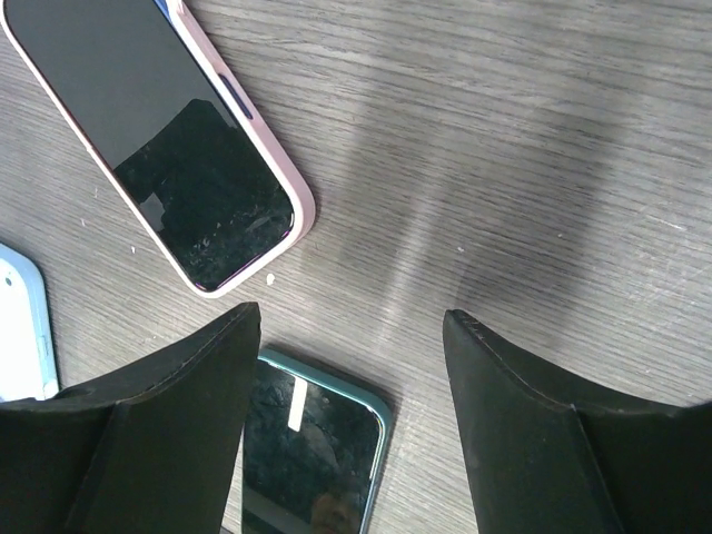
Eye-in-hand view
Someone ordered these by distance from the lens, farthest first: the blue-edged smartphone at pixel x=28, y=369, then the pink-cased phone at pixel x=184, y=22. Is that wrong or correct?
Correct
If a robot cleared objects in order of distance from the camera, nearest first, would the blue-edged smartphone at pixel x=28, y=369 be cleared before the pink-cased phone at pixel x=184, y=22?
No
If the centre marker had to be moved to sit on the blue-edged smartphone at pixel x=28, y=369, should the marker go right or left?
Left
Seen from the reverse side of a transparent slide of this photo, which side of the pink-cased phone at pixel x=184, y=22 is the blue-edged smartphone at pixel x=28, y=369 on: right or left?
Right
